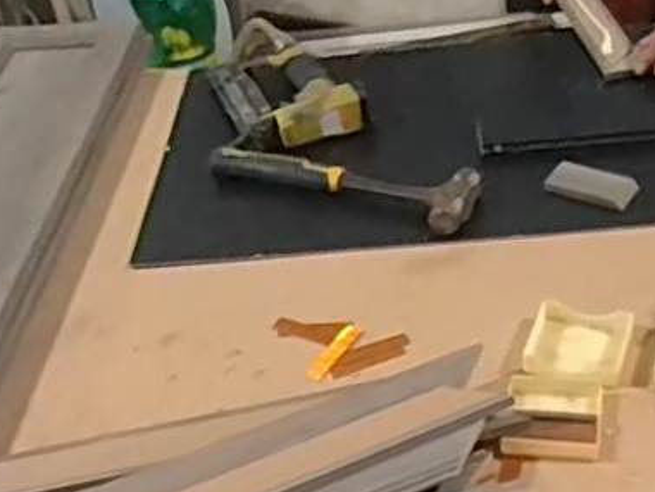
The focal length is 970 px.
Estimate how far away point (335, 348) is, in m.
0.798
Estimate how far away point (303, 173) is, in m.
0.929
